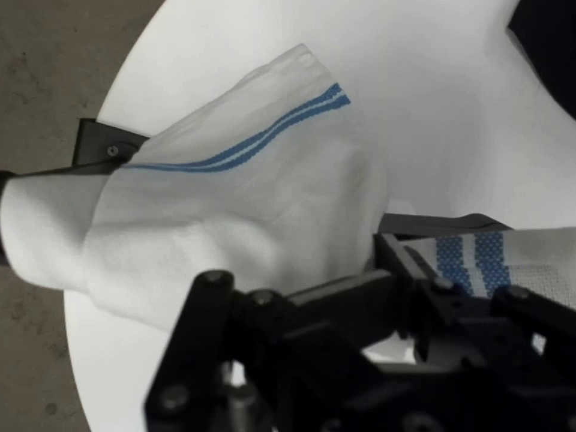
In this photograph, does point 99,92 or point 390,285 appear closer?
point 390,285

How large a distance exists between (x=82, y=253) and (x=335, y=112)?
0.464 feet

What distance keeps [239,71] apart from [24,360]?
1216 millimetres

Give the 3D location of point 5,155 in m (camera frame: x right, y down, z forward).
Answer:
(-0.749, -0.162, 1.196)

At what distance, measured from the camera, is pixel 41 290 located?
3.979 ft

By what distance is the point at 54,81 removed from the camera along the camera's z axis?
115.3 centimetres

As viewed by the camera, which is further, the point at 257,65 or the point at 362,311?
the point at 257,65

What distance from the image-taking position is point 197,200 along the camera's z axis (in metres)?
0.187

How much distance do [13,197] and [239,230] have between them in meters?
0.082

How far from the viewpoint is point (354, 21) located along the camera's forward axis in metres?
0.384

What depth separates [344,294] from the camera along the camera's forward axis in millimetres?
124

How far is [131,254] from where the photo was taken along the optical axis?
0.537 ft

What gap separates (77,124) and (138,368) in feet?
2.940

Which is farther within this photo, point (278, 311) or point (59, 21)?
point (59, 21)

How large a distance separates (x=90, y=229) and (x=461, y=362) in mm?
137

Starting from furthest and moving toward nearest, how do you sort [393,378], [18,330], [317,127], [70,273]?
[18,330]
[317,127]
[70,273]
[393,378]

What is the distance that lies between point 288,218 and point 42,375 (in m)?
1.354

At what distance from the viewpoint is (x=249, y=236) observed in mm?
166

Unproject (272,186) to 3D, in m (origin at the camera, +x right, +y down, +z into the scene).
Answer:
(-0.007, -0.013, 0.196)

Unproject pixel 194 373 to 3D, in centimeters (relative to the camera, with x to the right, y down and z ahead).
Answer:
(-1.9, 3.3, 9.3)

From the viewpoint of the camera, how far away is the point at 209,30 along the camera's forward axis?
0.395 meters

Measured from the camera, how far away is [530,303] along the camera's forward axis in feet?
0.383

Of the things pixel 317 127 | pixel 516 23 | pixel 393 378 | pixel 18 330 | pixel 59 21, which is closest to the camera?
pixel 393 378
